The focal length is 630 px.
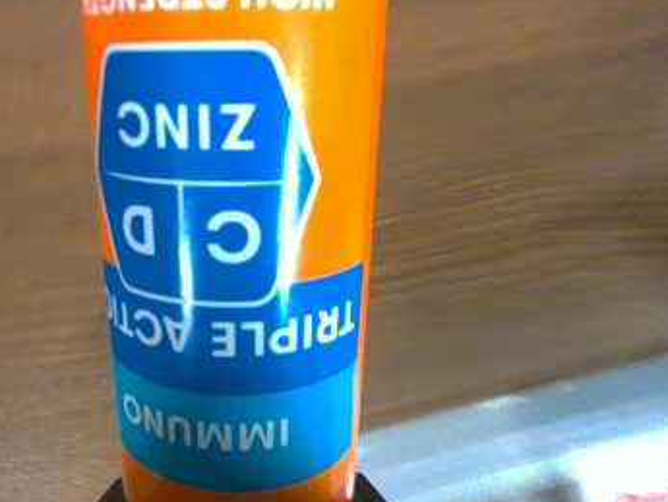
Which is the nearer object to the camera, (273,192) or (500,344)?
(273,192)

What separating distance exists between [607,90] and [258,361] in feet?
0.95

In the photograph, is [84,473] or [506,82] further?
[506,82]

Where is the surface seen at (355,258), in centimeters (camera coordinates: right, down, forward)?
(0.2, 0.1, 6.9)

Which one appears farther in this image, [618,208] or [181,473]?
[618,208]

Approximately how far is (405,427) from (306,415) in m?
0.24

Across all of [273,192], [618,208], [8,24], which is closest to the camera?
[273,192]

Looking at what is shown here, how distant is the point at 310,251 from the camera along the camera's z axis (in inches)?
2.51

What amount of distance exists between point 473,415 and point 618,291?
0.291 feet

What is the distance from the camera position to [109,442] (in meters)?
0.28

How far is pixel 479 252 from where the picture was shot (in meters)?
0.30

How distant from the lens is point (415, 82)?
0.977 ft

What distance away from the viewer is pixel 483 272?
0.992 feet

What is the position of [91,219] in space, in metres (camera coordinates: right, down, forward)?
(-0.112, -0.014, 0.279)

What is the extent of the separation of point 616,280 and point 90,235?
0.24 metres

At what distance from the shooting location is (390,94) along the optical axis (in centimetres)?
29.6

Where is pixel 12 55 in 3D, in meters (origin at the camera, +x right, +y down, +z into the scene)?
(-0.146, -0.090, 0.274)

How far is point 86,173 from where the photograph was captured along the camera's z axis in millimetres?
278

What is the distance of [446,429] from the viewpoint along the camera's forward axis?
301 millimetres

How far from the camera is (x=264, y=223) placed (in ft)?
0.20

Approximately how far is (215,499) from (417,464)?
0.817 ft

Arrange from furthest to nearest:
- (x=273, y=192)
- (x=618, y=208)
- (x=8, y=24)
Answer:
(x=618, y=208) > (x=8, y=24) > (x=273, y=192)
